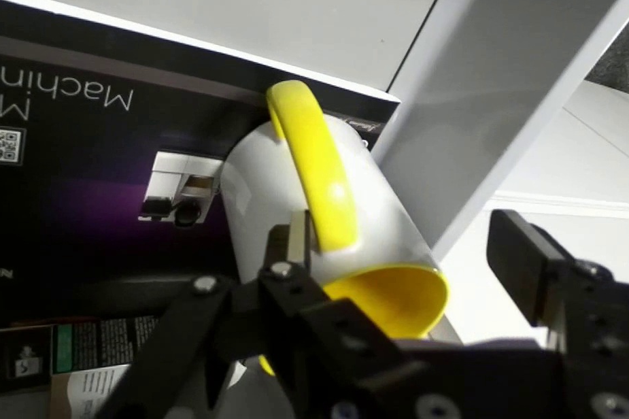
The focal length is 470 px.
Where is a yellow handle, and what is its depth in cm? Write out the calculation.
Position in the image: (292, 105)
Edges: (284, 81), (346, 247)
Size in pixels = √((346 - 284)² + (247 - 81)²) = 177 px
Real size ≈ 7.2 cm
Depth = focal length × real size / size in pixels = 470 × 7.2 / 177 = 19.1 cm
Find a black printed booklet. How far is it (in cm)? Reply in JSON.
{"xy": [50, 94], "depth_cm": 18.2}
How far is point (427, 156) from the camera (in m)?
0.239
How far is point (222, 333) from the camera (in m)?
0.110
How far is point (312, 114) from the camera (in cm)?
17.8
